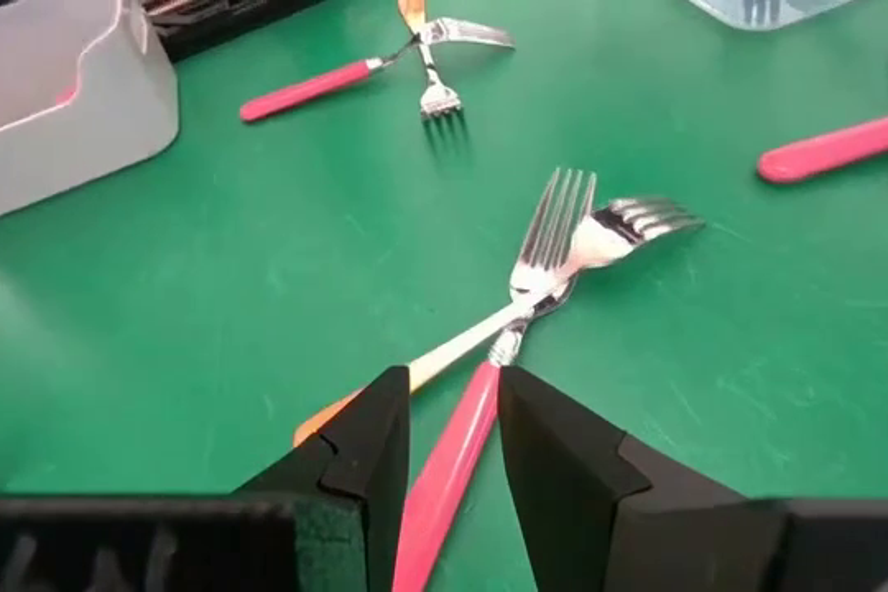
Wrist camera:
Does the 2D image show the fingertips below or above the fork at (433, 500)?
Above.
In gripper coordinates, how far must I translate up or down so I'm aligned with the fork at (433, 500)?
Down 3.0 inches.
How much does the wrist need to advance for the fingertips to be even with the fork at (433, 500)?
2.1 inches.
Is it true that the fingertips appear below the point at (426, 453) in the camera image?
No.
